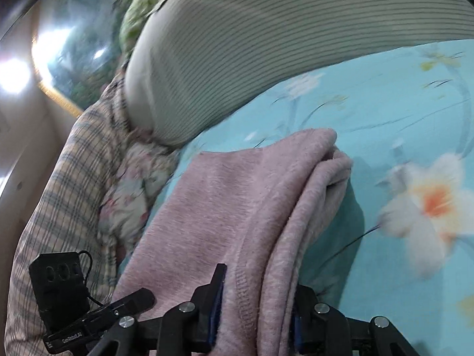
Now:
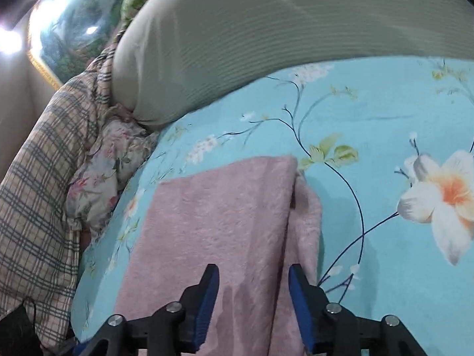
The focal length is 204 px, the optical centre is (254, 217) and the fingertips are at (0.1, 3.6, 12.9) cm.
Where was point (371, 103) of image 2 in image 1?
[357, 111]
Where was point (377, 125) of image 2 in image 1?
[363, 135]
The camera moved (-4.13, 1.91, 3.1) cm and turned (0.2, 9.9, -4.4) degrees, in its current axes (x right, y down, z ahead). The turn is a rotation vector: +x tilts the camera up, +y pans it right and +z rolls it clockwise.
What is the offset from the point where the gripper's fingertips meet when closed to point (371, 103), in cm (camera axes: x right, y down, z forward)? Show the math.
Match in image 1: (357, 111)
Lens distortion: too large to triangulate
Depth ≈ 19.3 cm
Right of the camera ≈ 14.5 cm
Down from the camera ≈ -14.2 cm
Offset = (right, down, depth) - fingertips = (14.5, -14.2, 19.3) - (0.1, 3.6, 12.9) = (14.4, -17.8, 6.4) cm
Between the fingers? no
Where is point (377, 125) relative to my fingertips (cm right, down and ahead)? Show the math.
Match in image 1: (363, 135)
Lens distortion: too large to triangulate
Depth ≈ 18.0 cm
Right of the camera ≈ 13.8 cm
Down from the camera ≈ -10.4 cm
Offset = (right, down, depth) - fingertips = (13.8, -10.4, 18.0) - (0.1, 3.6, 12.9) = (13.7, -14.0, 5.1) cm
Between the fingers? no
